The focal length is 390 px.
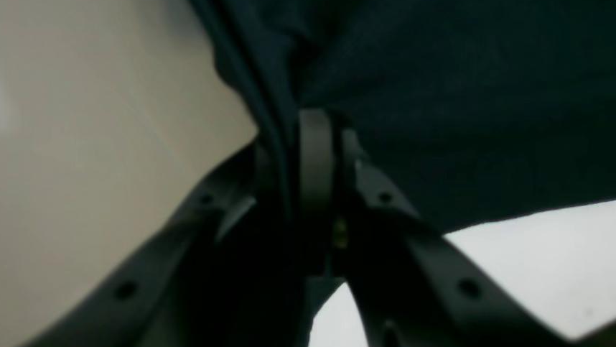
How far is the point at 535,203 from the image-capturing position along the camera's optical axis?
19.2 centimetres

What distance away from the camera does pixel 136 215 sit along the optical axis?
6.46 inches

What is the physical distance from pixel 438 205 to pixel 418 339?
118 millimetres

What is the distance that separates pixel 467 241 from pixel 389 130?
0.07 m

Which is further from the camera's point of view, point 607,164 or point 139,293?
point 607,164

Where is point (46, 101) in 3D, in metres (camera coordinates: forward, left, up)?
(0.151, 0.103, 0.028)

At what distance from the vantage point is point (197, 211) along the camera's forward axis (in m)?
0.08

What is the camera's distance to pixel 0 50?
5.69 inches

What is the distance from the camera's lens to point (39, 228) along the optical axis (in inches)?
6.12

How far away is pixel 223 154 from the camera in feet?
0.56

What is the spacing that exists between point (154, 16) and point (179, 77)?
26mm

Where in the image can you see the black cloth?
[481, 42]

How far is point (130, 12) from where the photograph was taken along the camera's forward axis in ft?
0.51

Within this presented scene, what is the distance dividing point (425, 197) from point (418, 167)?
0.048 feet

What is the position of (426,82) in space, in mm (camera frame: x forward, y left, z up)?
(166, -51, 39)

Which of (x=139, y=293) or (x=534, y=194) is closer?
(x=139, y=293)

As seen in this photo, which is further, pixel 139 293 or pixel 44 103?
pixel 44 103

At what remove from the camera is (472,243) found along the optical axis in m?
0.19
